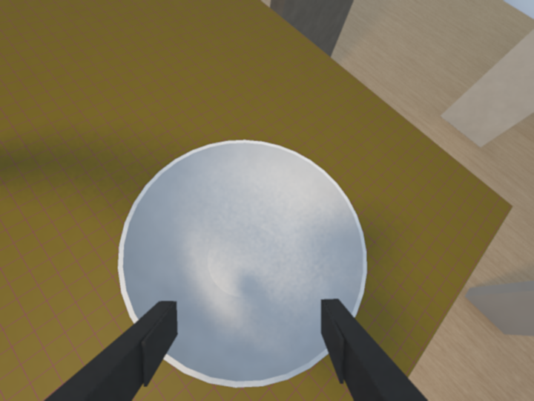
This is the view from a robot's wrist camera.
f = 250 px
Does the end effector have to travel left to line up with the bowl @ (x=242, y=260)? Yes
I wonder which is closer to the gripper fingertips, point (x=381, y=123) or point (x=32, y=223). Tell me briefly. Relative to the fingertips, the closer of point (x=381, y=123) and point (x=32, y=223) is point (x=32, y=223).
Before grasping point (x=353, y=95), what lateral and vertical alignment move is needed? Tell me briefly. Lining up the fingers on point (x=353, y=95) means moving them 0.151 meters right and 0.219 meters up.
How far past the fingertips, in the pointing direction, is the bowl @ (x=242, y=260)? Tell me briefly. Looking down the gripper's axis, the fingertips are behind the bowl @ (x=242, y=260) by 0.117 meters.
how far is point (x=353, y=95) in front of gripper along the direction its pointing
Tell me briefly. Along the gripper's pointing direction, point (x=353, y=95) lies ahead of the fingertips by 0.271 meters.
